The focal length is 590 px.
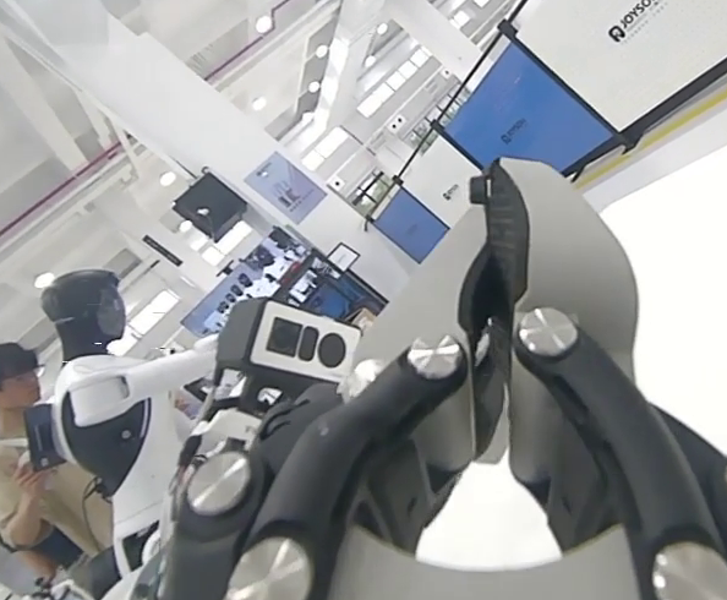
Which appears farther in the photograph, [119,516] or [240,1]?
[240,1]

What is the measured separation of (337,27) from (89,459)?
6.67 meters

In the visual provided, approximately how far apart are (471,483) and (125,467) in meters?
1.53

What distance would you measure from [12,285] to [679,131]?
25.040ft

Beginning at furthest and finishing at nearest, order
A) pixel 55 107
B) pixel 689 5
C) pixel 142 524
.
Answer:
pixel 55 107 > pixel 689 5 > pixel 142 524

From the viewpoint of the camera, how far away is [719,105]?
207.4 cm

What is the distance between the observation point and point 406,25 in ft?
22.48

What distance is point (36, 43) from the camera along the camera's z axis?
17.211 feet

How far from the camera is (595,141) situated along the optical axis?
310.2 centimetres

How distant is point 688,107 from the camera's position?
242.3 centimetres

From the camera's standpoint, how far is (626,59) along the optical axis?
2.50 m

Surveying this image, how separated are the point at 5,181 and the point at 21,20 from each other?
7.929 ft

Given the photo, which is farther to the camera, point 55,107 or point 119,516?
point 55,107

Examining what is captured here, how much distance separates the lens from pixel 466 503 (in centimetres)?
51.6

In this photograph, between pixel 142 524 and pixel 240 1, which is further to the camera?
pixel 240 1

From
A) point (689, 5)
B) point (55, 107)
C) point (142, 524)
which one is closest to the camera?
point (142, 524)

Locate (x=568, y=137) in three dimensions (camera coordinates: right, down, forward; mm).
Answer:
(1352, -1047, 3247)

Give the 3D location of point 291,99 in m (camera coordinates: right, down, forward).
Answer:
(-0.838, -2.741, 7.538)

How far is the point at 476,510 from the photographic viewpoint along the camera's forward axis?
1.624ft

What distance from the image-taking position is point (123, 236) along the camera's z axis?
753.5 centimetres

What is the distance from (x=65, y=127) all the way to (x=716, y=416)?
7.69 metres

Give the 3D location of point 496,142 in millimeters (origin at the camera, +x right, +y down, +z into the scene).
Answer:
(1016, -1158, 3808)

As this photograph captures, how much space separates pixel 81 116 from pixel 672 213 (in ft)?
24.81
